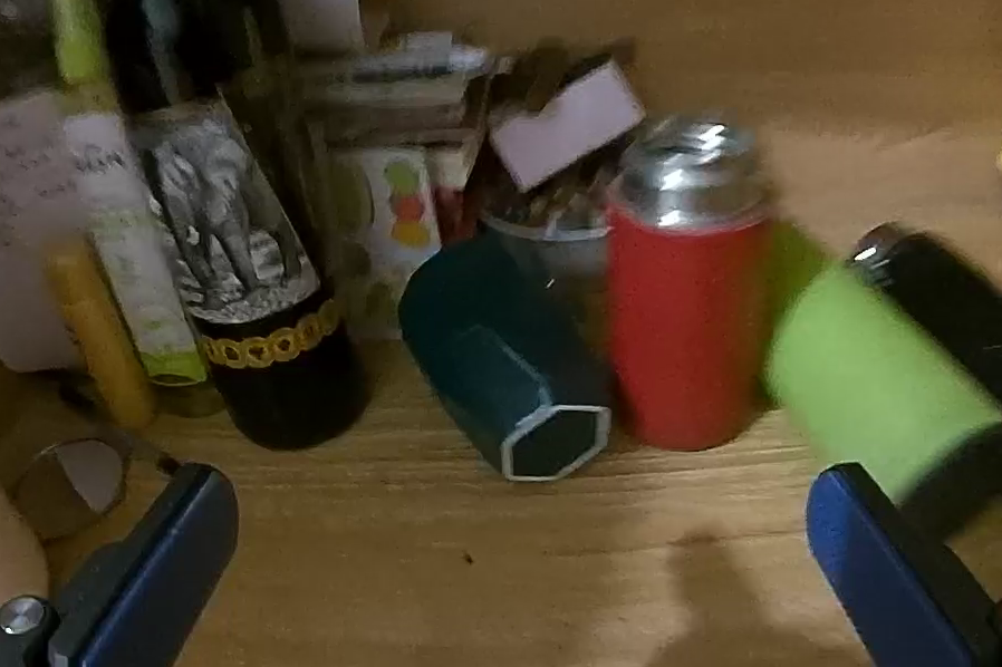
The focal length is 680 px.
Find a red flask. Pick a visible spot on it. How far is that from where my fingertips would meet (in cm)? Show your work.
Where the fingertips would meet: pixel (521, 452), depth ≈ 13.1 cm
Red flask: pixel (687, 195), depth ≈ 22.5 cm
Forward = object depth − fingertip depth = 22.5 − 13.1 = 9.4 cm
Right of the fingertips ≈ 5.6 cm
Down from the fingertips ≈ -6.1 cm
Straight-line distance = √(forward² + right² + down²) = √(9.4² + 5.6² + (-6.1)²) = 12.5 cm
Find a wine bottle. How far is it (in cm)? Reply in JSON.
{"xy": [198, 39], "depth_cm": 20.4}
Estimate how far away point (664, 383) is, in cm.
26.1
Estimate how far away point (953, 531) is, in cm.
21.1
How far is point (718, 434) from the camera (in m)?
0.272
